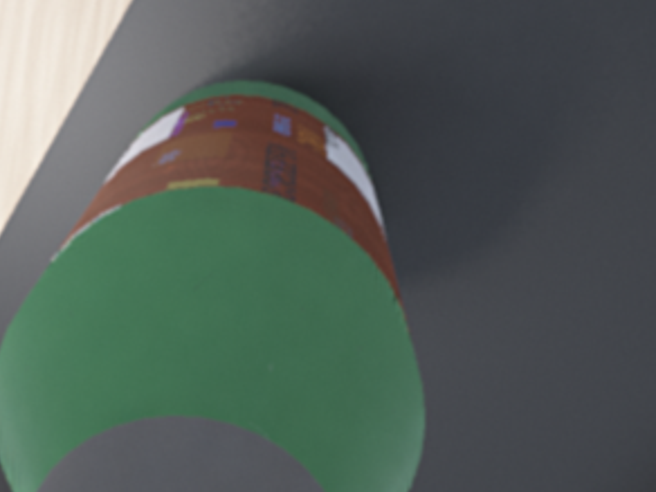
Seen from the camera, the bottle @ column 201, row 450 lies at a depth of 84 millimeters.
Point column 385, row 441 and the bottle @ column 201, row 450 sit about 29 millimeters from each other.
Along the depth axis, point column 380, row 167 lies beyond point column 174, row 219 by 91 millimeters.
